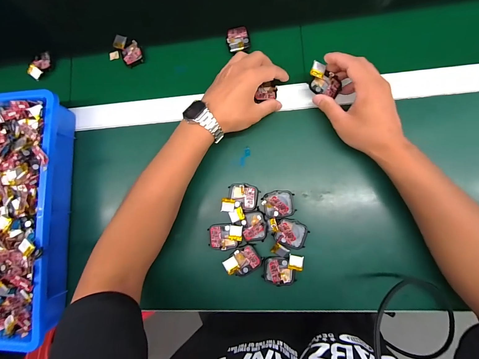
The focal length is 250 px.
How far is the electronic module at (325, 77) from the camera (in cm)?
35.1
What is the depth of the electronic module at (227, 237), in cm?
37.0
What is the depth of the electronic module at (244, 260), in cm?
35.9
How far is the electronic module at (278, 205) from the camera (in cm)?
36.7
